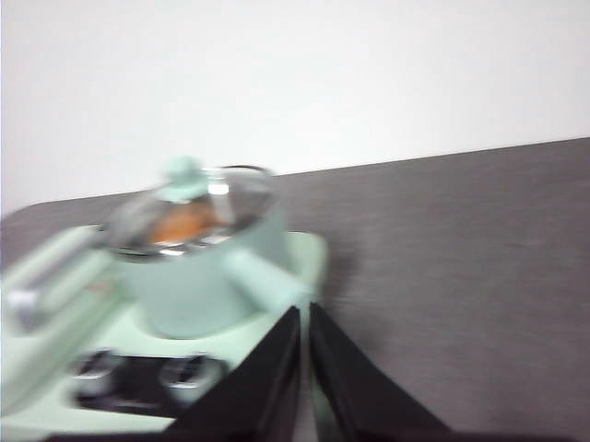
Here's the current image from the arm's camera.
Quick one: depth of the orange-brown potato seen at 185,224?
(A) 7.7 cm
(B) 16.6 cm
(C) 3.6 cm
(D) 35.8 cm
D
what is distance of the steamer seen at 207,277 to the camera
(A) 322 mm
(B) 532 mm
A
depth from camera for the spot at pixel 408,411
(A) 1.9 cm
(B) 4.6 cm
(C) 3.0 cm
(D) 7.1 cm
D
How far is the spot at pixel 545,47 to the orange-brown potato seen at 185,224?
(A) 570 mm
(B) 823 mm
A
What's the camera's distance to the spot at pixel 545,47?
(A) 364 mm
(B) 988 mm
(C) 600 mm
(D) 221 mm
C
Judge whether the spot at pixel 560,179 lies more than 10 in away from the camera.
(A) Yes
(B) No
A
